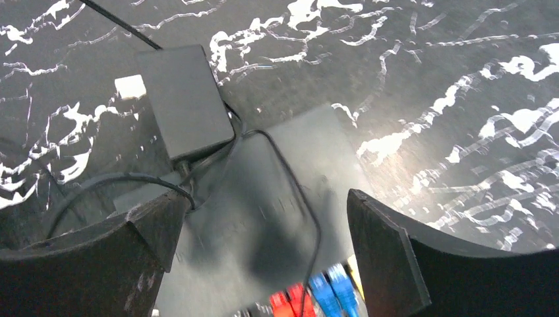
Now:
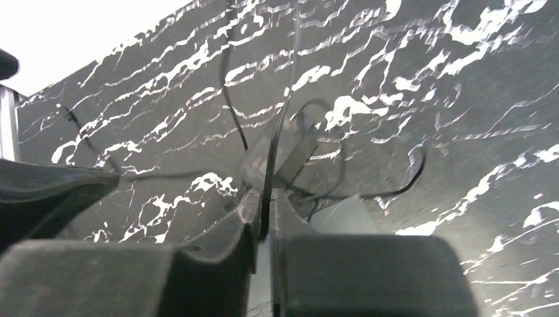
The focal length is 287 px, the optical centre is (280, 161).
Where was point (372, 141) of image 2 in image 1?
[343, 43]
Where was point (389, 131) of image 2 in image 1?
[361, 31]
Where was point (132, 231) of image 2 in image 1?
[38, 151]
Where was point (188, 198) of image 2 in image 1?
[114, 108]
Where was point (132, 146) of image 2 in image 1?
[15, 35]
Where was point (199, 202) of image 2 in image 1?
[130, 113]
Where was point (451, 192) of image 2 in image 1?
[419, 102]
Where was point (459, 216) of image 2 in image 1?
[426, 128]
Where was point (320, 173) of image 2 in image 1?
[282, 78]
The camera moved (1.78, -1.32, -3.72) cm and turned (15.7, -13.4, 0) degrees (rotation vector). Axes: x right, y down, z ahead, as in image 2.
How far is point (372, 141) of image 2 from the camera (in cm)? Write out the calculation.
In image 1: (343, 43)
Lens distortion: small
With the camera's turn undone = (343, 43) rotated by (-15.7, 13.4, 0) degrees = (411, 122)
Shift in x = 411 − 372 = 39 px
Pixels from centre = 411 − 280 = 131 px
Depth = (focal length × move right − pixels from centre × move ahead) ÷ shift = (287 × 1.78 − 131 × (-3.72)) ÷ 39 = (510.86 − (-487.32)) ÷ 39 = 998.18 ÷ 39 = 25.6 cm
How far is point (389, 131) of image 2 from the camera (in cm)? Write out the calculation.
In image 1: (361, 31)
Lens distortion: small
With the camera's turn undone = (361, 31) rotated by (-15.7, 13.4, 0) degrees = (430, 110)
Shift in x = 430 − 389 = 41 px
Pixels from centre = 430 − 280 = 150 px
Depth = (focal length × move right − pixels from centre × move ahead) ÷ shift = (287 × 1.78 − 150 × (-3.72)) ÷ 41 = (510.86 − (-558)) ÷ 41 = 1068.86 ÷ 41 = 26.1 cm
